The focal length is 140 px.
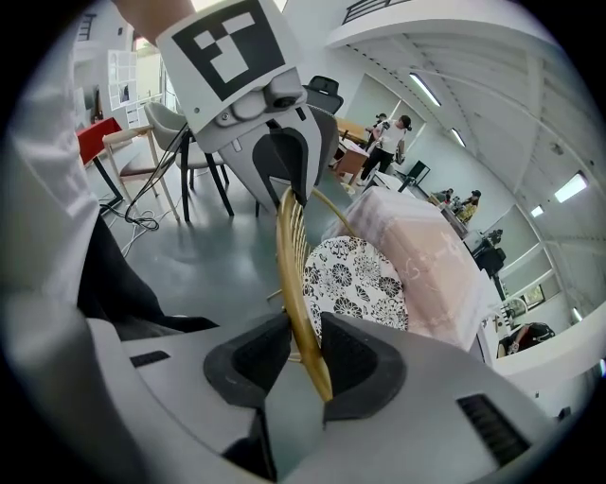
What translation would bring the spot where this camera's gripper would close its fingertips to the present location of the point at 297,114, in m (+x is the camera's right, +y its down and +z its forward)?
(0.000, -0.174, 0.002)

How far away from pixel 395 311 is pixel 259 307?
658 mm

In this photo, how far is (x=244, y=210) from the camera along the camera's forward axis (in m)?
1.083

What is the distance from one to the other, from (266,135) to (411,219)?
0.537m

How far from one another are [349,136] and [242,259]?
3.920 meters

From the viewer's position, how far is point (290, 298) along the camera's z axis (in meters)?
0.110

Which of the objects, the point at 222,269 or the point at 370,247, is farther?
the point at 222,269

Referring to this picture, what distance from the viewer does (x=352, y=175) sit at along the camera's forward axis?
6.913 ft

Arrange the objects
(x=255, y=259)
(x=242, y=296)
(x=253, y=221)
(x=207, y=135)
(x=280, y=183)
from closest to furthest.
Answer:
1. (x=207, y=135)
2. (x=242, y=296)
3. (x=255, y=259)
4. (x=253, y=221)
5. (x=280, y=183)

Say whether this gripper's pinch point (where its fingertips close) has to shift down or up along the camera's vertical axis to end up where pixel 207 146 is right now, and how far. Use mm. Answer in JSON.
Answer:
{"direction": "up", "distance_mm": 131}

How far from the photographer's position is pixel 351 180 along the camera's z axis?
2.169 m

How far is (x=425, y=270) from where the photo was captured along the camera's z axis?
0.316 metres

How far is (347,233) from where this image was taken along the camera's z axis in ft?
2.074

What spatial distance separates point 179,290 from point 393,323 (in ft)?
3.254

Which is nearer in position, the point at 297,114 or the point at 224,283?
the point at 297,114

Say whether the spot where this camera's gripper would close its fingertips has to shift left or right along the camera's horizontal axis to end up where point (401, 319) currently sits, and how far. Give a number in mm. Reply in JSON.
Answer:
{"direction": "right", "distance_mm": 295}

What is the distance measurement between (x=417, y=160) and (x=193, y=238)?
20.567ft

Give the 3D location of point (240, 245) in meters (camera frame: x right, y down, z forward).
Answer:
(-0.438, 0.021, 0.903)

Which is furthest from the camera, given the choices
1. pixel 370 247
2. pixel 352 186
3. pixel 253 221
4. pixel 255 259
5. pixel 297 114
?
pixel 352 186

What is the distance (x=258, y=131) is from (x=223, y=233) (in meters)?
0.963

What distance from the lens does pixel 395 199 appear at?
1.634ft

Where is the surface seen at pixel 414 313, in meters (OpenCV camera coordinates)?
(0.320, 0.211, 0.335)

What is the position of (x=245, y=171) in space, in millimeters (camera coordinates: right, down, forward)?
(-56, -66, 120)

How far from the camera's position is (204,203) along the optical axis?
99.2cm

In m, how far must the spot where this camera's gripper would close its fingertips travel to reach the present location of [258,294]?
0.756

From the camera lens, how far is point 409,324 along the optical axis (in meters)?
0.343

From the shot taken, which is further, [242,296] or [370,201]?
[242,296]
